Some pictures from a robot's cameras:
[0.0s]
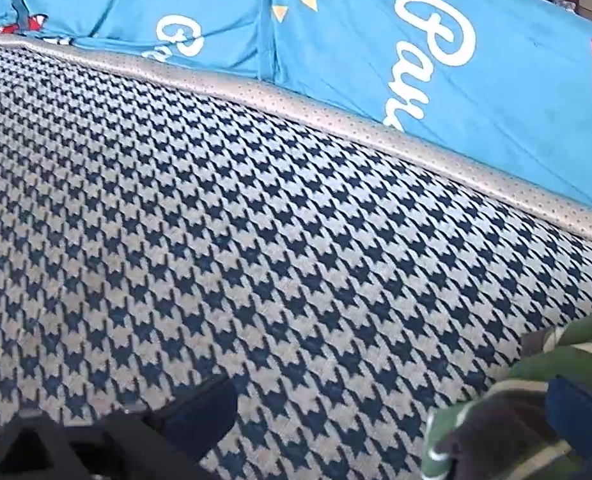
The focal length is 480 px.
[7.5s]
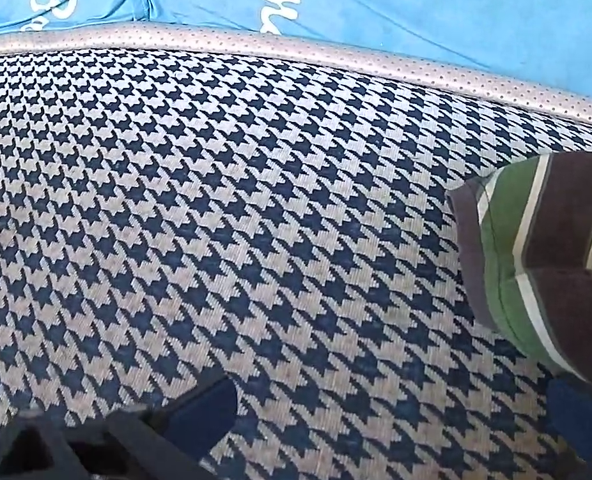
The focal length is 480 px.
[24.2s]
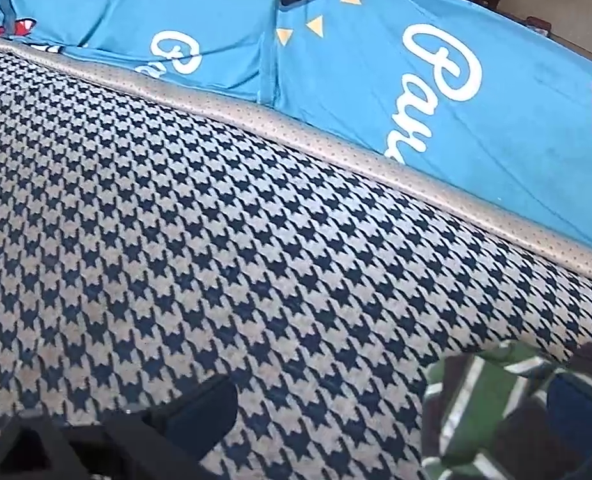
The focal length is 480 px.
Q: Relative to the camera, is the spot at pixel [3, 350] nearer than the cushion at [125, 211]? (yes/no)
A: Yes
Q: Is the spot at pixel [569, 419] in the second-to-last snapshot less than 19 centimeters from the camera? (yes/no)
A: Yes
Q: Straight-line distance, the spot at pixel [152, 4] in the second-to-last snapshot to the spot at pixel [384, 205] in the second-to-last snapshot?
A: roughly 34.2 centimeters
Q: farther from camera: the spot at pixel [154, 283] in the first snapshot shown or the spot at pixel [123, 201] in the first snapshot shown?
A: It would be the spot at pixel [123, 201] in the first snapshot shown.
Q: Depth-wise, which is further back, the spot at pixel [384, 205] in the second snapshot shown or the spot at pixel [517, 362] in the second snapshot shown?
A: The spot at pixel [384, 205] in the second snapshot shown, I'd say.
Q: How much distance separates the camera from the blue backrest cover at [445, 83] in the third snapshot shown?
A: Somewhere near 41.3 centimeters.
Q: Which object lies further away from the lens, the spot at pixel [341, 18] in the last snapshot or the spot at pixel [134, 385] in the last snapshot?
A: The spot at pixel [341, 18] in the last snapshot, I'd say.
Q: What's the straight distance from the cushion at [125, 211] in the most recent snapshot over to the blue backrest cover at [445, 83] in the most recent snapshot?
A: The distance is about 30.3 centimeters.
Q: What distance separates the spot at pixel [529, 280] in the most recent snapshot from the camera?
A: Approximately 36.4 centimeters.
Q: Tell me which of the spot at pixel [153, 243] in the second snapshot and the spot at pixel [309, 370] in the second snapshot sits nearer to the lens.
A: It's the spot at pixel [309, 370] in the second snapshot.
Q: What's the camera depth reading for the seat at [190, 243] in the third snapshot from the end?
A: I'd say 34.5 centimeters.
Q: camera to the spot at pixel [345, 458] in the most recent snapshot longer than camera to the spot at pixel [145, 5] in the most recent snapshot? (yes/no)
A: No
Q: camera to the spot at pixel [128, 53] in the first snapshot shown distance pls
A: It's roughly 54.8 centimeters from the lens.
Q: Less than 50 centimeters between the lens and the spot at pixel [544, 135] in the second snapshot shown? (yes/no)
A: Yes
